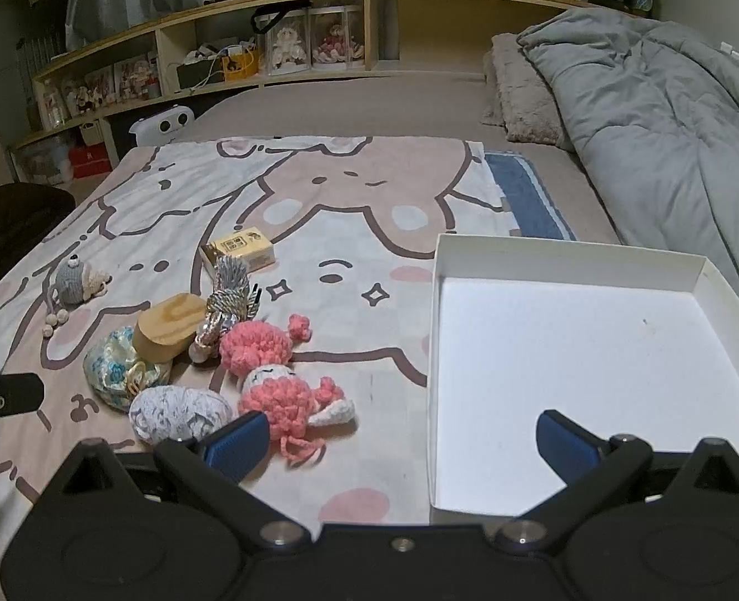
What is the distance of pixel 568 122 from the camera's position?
66.3 centimetres

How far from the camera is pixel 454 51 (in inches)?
48.58

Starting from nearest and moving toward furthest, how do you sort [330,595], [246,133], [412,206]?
1. [330,595]
2. [412,206]
3. [246,133]

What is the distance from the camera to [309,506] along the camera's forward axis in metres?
0.246

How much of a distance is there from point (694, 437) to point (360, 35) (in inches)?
50.03

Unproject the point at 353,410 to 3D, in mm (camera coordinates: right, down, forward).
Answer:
(-12, 79, 293)

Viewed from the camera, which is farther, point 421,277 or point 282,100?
point 282,100

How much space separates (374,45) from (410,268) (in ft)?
3.290

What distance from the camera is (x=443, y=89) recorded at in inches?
39.80

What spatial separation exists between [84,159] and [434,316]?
173.8 cm

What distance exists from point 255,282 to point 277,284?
0.026 meters

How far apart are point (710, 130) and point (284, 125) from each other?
2.706 feet

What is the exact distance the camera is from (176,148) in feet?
2.413

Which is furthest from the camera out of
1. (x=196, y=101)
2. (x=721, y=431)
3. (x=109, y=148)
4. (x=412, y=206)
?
(x=109, y=148)

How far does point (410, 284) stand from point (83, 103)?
5.587 feet

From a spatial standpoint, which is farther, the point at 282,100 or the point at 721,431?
the point at 282,100

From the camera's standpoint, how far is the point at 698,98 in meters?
0.513

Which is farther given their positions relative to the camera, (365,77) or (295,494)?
(365,77)

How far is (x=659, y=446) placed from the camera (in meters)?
0.246

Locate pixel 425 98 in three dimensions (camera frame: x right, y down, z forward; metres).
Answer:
(0.134, -0.516, 0.963)

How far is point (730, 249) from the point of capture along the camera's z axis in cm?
32.6

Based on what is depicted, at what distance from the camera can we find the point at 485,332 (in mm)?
356

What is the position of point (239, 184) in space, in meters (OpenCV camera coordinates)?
(-0.208, -0.182, 0.615)
